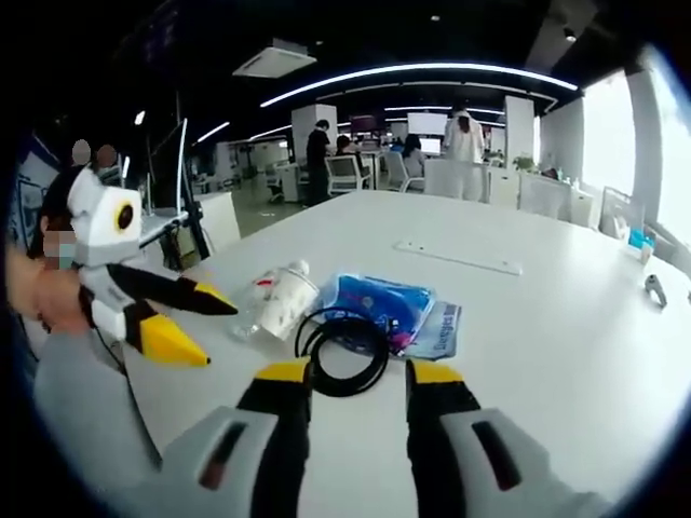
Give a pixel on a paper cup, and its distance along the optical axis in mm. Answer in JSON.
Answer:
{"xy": [283, 304], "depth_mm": 264}

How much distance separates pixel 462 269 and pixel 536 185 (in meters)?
1.238

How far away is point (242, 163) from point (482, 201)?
5527 mm

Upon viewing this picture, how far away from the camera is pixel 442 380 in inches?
3.21

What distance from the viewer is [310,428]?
0.580 ft

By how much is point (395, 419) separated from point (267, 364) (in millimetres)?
169

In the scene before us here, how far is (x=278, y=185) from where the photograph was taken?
4.229 m

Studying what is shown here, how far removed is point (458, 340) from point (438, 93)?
5813 millimetres

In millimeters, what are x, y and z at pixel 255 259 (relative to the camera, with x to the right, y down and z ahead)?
(-244, -6, 515)

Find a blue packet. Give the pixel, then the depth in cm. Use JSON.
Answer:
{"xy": [382, 299], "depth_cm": 30.3}

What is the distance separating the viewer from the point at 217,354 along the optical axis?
259mm

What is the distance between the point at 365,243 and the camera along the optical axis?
0.555 m

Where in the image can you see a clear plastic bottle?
[257,305]

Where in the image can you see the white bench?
[563, 312]

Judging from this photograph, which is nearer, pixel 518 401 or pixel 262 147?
pixel 518 401

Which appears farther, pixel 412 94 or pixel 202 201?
pixel 412 94

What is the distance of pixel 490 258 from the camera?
45.0 centimetres

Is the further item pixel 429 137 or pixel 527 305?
pixel 429 137

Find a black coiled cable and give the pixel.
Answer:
(343, 350)

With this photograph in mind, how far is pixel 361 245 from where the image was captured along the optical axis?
54.2 cm

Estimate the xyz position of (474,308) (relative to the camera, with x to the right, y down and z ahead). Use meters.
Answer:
(0.188, 0.073, 0.317)

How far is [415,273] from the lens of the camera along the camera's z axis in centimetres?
41.9
